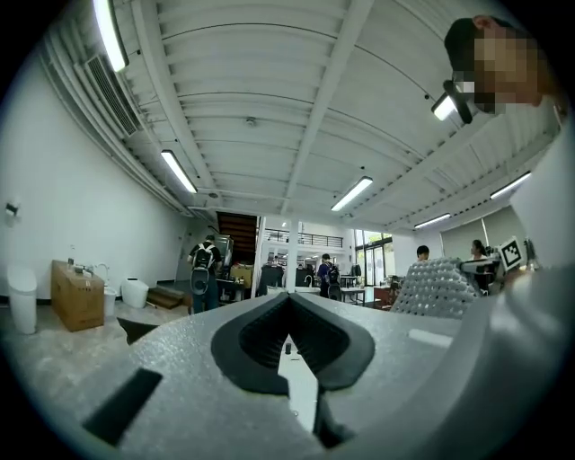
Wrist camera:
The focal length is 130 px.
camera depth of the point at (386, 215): 354 cm
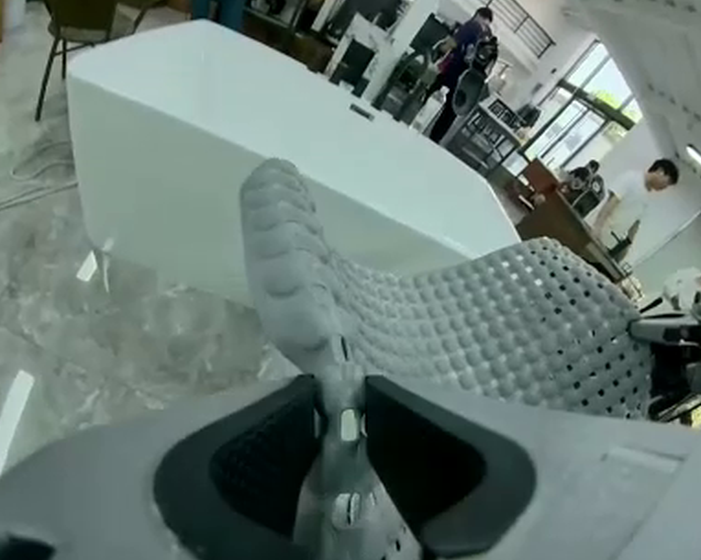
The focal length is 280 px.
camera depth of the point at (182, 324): 76 cm
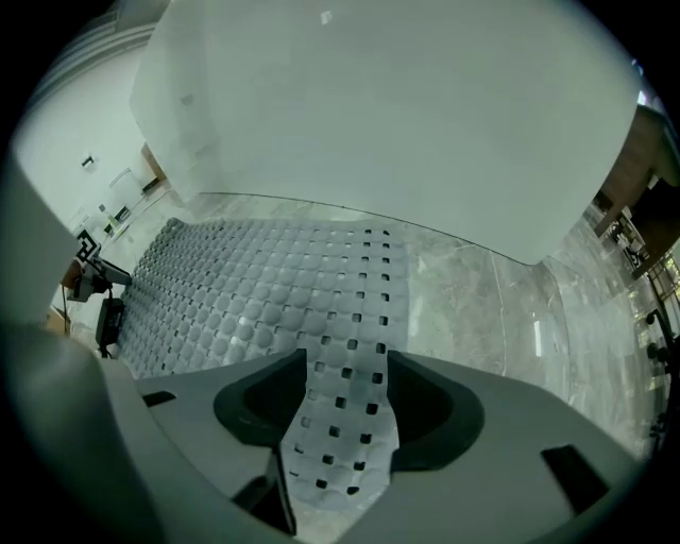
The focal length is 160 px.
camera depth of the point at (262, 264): 23 cm
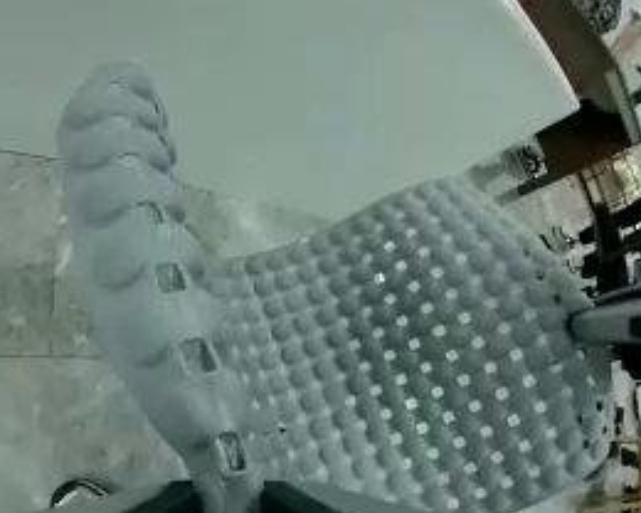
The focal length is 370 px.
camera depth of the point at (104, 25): 36 cm
